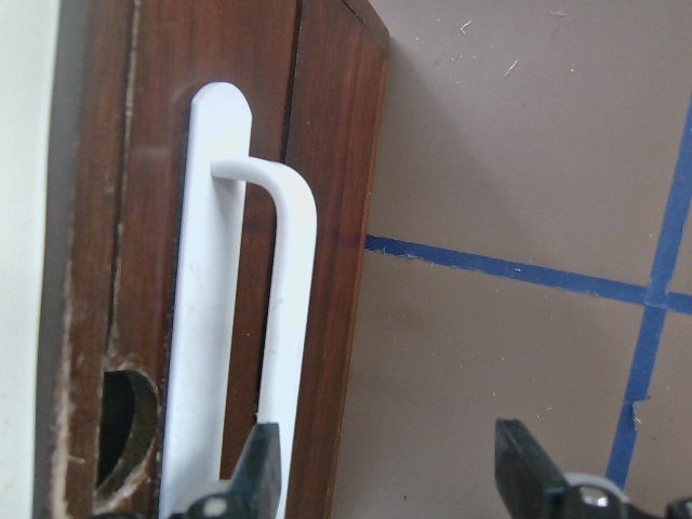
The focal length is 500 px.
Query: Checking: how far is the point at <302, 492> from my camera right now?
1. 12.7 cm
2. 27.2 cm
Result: 2.
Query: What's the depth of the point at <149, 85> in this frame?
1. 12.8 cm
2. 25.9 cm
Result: 1.
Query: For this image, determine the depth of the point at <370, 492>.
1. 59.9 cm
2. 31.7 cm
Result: 2.
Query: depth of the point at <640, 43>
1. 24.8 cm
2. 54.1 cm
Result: 1.
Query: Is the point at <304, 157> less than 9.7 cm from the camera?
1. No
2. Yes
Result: 1.
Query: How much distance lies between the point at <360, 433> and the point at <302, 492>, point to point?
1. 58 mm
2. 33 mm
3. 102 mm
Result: 1.
